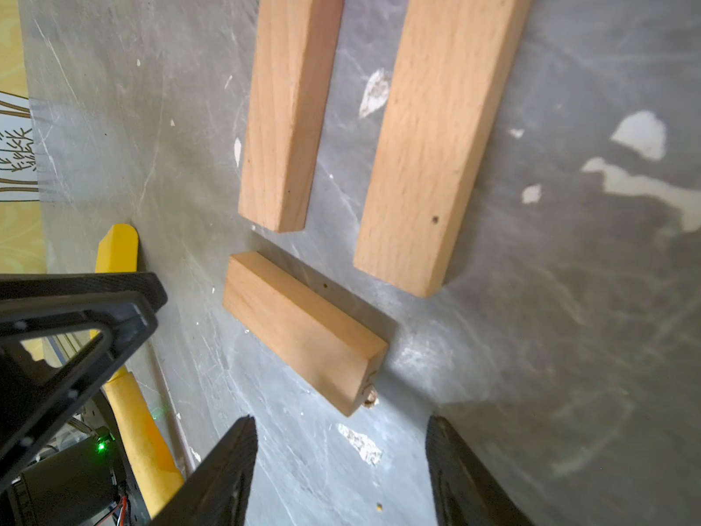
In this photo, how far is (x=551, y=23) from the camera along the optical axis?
0.069 metres

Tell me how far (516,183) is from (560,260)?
0.81 inches

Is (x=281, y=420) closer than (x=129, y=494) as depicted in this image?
Yes

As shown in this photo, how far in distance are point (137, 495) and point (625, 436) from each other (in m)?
0.323

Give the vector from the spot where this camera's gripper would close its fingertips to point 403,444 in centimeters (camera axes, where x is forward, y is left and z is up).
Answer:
(1.0, -2.3, -0.8)

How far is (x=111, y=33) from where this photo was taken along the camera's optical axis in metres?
0.182

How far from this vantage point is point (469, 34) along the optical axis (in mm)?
67

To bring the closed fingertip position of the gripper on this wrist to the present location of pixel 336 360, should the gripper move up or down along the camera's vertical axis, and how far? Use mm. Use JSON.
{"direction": "up", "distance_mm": 21}

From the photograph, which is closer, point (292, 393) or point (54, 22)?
point (292, 393)

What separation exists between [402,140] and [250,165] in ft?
0.194

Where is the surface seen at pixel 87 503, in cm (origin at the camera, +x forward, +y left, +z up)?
(23.7, 22.2, -18.9)

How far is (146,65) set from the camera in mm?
164

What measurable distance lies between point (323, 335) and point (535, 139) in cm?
7.7

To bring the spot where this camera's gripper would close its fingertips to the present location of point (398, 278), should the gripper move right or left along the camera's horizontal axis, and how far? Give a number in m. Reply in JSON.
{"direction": "right", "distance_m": 0.018}

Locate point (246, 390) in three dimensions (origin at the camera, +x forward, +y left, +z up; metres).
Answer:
(0.153, 0.055, -0.063)

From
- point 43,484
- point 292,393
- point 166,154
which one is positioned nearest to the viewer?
point 292,393

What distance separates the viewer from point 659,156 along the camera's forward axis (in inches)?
2.49

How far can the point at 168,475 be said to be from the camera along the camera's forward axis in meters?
0.199

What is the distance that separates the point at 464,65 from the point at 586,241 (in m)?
0.047

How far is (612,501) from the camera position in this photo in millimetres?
75

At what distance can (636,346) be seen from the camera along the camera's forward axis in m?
0.069

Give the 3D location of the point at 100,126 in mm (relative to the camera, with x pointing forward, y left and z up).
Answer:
(211, 187, 95)

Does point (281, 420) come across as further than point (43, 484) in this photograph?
No

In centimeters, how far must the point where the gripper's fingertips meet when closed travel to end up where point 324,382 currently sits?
1.5

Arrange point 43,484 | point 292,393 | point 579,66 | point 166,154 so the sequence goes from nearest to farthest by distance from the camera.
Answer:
point 579,66 → point 292,393 → point 166,154 → point 43,484

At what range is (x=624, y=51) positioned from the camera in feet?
0.209

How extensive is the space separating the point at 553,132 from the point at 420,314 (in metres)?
0.056
